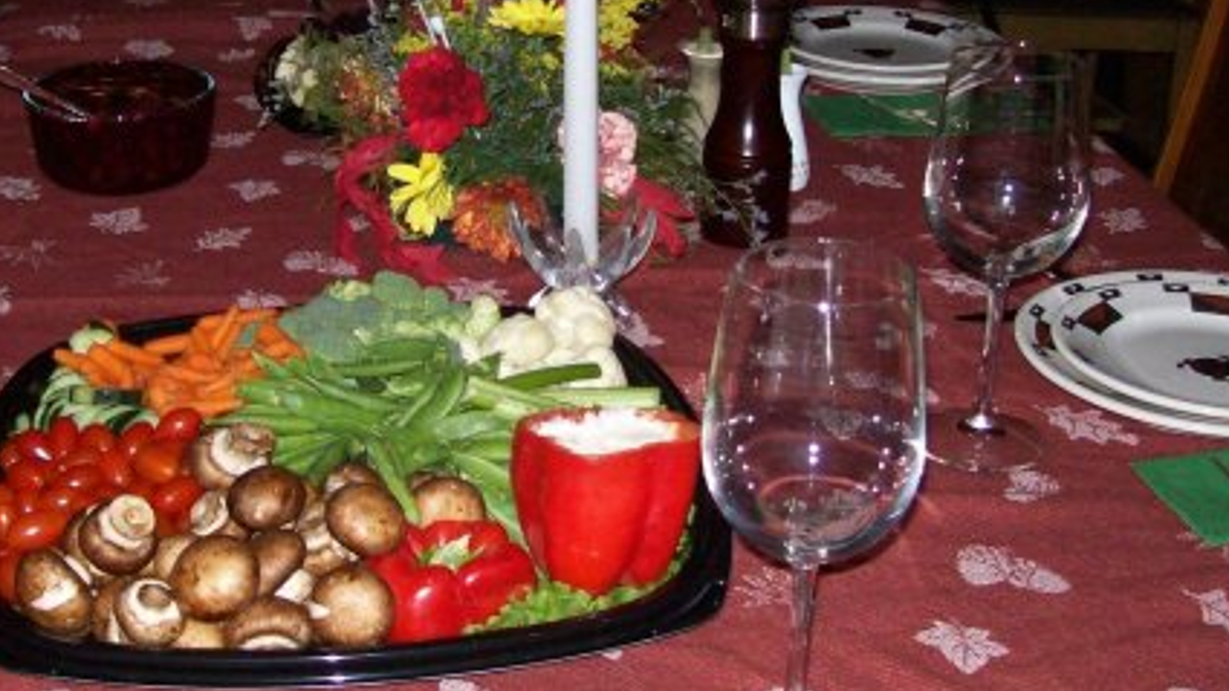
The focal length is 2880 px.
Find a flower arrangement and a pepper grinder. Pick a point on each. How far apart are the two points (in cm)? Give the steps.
Flower arrangement: at (487, 102), depth ≈ 195.2 cm
Pepper grinder: at (750, 105), depth ≈ 194.9 cm
Difference across the image ≈ 17.8 cm
Depth difference = 195.2 − 194.9 = 0.3 cm
Total distance = √(difference across the image² + depth difference²) = √(17.8² + 0.3²) = 17.8 cm
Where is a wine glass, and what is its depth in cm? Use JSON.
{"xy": [814, 420], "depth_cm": 146.8}
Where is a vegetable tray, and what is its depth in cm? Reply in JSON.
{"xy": [313, 666], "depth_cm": 150.2}
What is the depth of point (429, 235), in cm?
196.2
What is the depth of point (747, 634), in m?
1.57
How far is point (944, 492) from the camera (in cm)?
169.4
